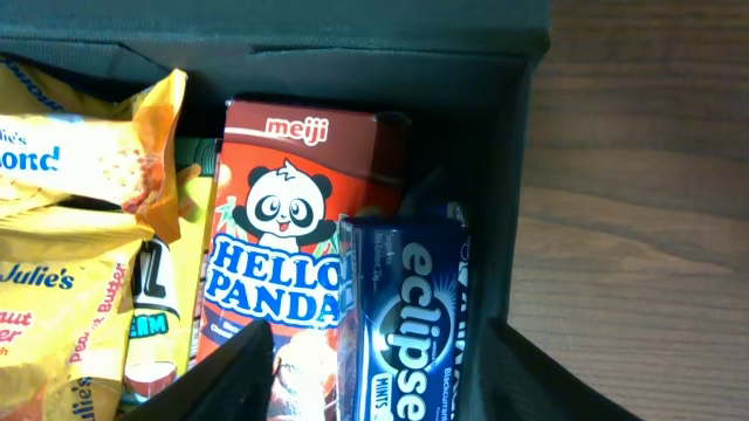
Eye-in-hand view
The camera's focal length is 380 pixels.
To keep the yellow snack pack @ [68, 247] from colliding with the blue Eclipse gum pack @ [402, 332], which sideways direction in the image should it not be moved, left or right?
Right
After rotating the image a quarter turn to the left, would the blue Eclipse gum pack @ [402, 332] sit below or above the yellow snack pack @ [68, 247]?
Above
